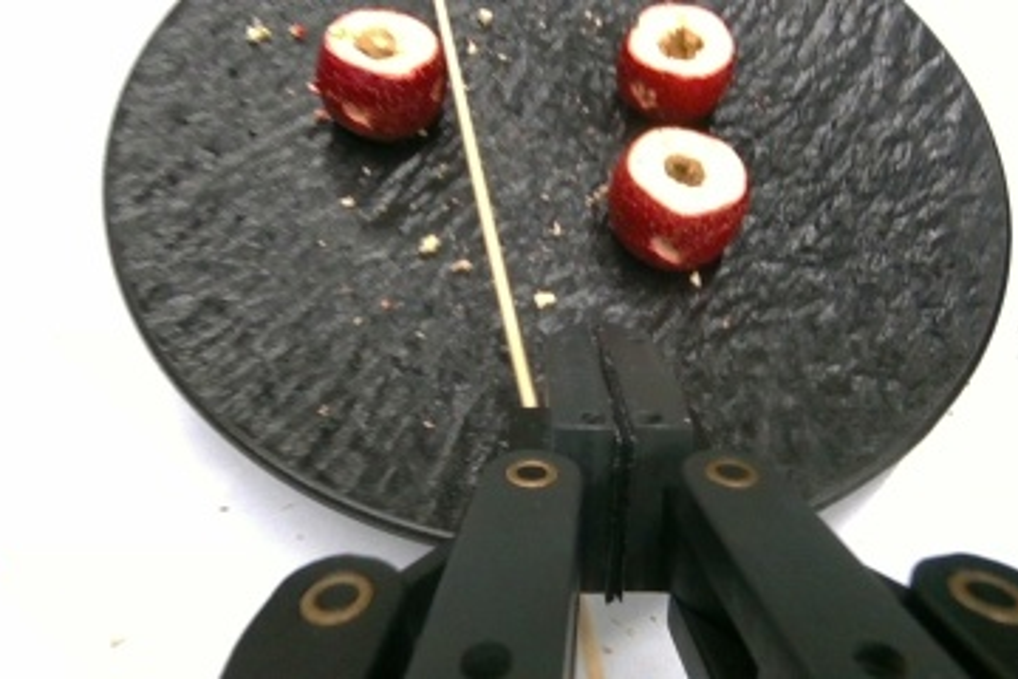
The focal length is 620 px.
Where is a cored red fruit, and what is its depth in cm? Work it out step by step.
Location: (680, 176)
Opposite edges: (678, 128), (678, 270)
Size in the image = 270 − 128 = 142 px
Physical size ≈ 3.2 cm
Distance from the camera = focal length × physical size ÷ size in the image = 620 × 3.2 ÷ 142 = 14.0 cm
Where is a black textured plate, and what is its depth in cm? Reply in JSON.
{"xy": [326, 340], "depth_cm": 12.4}
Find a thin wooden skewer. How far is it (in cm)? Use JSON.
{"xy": [521, 374], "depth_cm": 12.6}
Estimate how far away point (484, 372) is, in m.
0.126
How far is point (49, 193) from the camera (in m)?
0.157
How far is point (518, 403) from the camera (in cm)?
12.1
